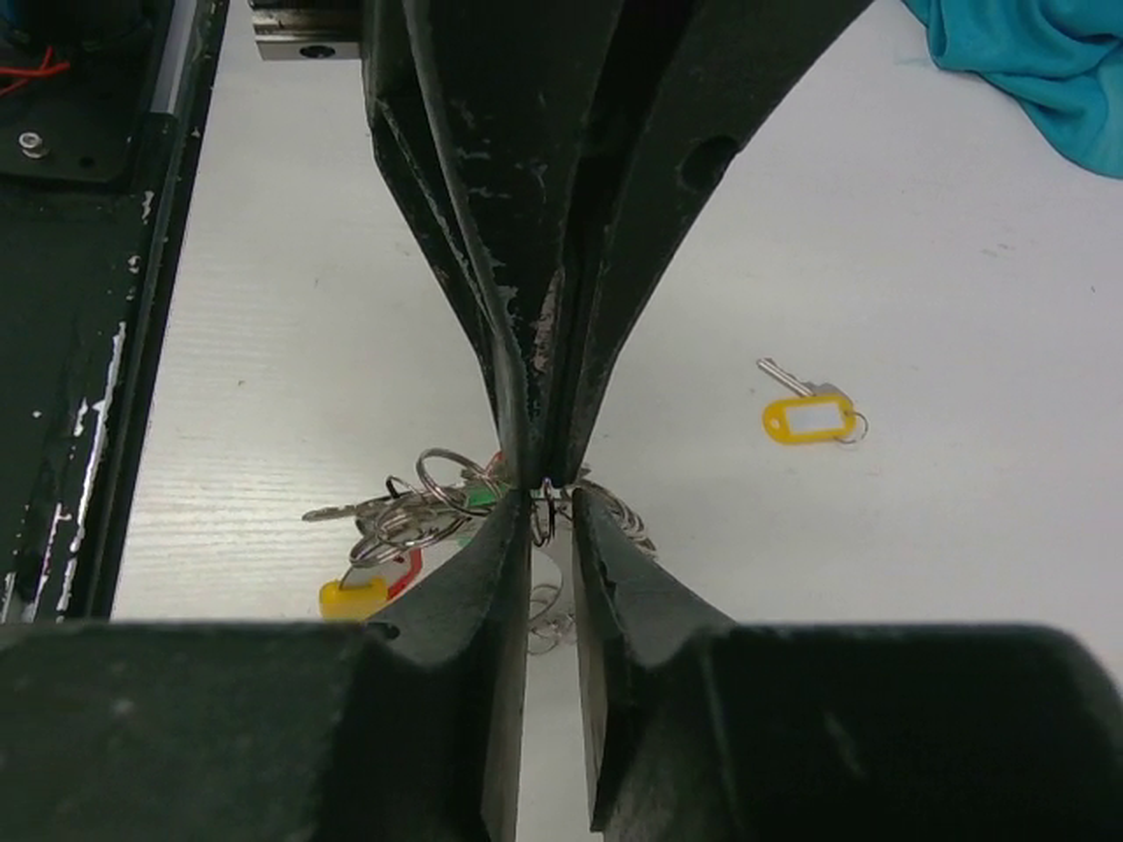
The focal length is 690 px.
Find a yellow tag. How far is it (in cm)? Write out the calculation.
Location: (820, 416)
Opposite edges: (806, 396), (812, 440)
Size in the image = √((812 − 806)² + (440 − 396)²) = 44 px
Real size ≈ 2.2 cm
Depth = focal length × real size ÷ size in the image = 690 × 2.2 ÷ 44 = 34.5 cm
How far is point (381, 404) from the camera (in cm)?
29.5
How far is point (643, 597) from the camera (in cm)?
8.8
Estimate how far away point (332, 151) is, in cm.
34.0
